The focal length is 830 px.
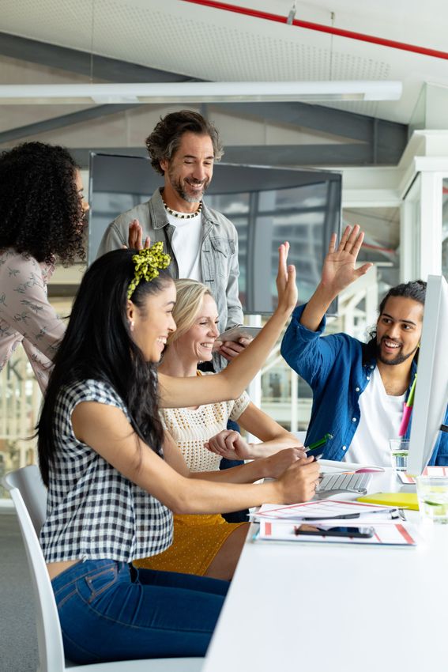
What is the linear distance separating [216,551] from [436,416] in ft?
1.97

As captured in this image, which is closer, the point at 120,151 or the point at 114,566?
the point at 114,566

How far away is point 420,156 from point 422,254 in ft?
1.96

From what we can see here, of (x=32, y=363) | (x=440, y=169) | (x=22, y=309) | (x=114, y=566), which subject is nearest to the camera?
(x=114, y=566)

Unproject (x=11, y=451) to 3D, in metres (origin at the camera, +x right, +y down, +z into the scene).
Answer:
(-1.49, 0.81, 5.84)

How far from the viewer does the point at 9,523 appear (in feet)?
17.4

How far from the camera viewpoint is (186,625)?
1342 millimetres

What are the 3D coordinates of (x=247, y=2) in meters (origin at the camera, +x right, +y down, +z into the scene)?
(0.13, -1.80, 4.50)

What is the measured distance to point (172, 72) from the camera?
569 cm

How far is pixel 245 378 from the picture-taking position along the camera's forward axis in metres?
2.02

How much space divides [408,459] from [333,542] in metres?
0.33

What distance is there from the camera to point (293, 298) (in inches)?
76.8

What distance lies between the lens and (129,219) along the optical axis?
3.08m

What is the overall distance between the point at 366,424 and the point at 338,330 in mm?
3143

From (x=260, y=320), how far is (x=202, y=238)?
244 cm

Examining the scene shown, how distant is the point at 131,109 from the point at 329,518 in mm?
4761

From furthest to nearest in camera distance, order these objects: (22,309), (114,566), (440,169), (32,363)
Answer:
1. (440,169)
2. (32,363)
3. (22,309)
4. (114,566)

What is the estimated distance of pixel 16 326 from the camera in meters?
2.31

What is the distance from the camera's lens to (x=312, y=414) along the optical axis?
9.13 feet

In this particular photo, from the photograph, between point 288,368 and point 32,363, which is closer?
point 32,363

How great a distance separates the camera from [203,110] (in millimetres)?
5723

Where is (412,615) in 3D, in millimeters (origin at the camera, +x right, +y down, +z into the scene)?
(214, 316, 943)

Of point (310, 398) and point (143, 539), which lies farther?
point (310, 398)
